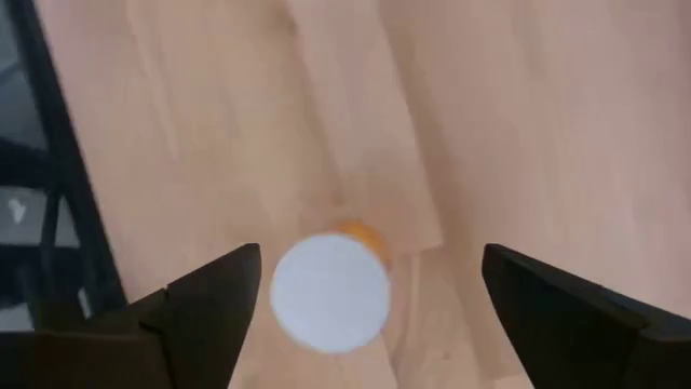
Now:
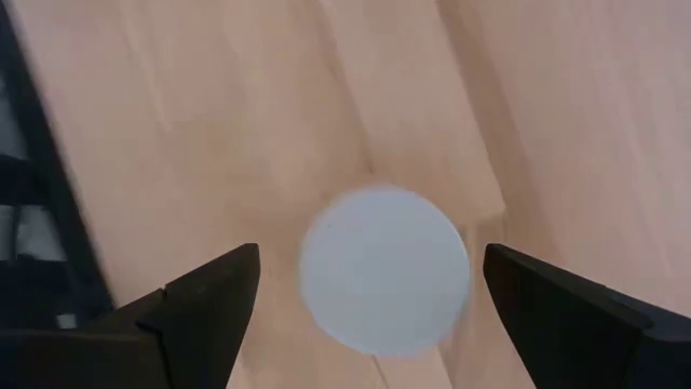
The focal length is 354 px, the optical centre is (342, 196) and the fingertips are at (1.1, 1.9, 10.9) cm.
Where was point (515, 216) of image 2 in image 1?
[450, 249]
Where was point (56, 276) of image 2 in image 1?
[74, 261]
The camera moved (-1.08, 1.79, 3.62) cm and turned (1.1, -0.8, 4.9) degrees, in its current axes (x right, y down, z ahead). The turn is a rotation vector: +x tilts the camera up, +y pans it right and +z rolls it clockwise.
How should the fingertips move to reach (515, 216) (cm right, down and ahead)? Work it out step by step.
In image 1: (450, 249)
Lens distortion: small
Without the rotation = (450, 249) rotated by (-1.1, 0.8, -4.9) degrees = (460, 246)
Parallax in x = 460 - 515 = -55 px
Pixels from centre = 460 - 342 = 118 px
Depth = (focal length × move right - pixels from centre × move ahead) / parallax = (354 × (-1.08) - 118 × 3.62) / (-55) = (-382.32 - 427.16) / (-55) = -809.48 / (-55) = 14.7 cm
Right of the camera = (x - centre x) × depth / focal length = (515 - 342) × 14.7 / 354 = 7.2 cm
Down from the camera = (y - centre y) × depth / focal length = (216 - 196) × 14.7 / 354 = 0.8 cm
From the fingertips = (right, down, depth) - fingertips = (7.2, 0.8, 14.7) - (1.1, 1.9, 10.9) = (6.1, -1.1, 3.8) cm
Between the fingers? no
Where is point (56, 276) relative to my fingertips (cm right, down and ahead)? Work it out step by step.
In image 1: (74, 261)
Lens distortion: small
Without the rotation = (74, 261) rotated by (-1.1, 0.8, -4.9) degrees = (87, 290)
Parallax in x = 87 - 56 = 31 px
Pixels from centre = 87 - 342 = -255 px
Depth = (focal length × move right - pixels from centre × move ahead) / parallax = (354 × (-1.08) - (-255) × 3.62) / 31 = (-382.32 - (-923.1)) / 31 = 540.78 / 31 = 17.4 cm
Right of the camera ≈ -14.2 cm
Down from the camera ≈ 4.0 cm
From the fingertips = (right, down, depth) - fingertips = (-14.2, 4.0, 17.4) - (1.1, 1.9, 10.9) = (-15.3, 2.1, 6.5) cm
Between the fingers? no
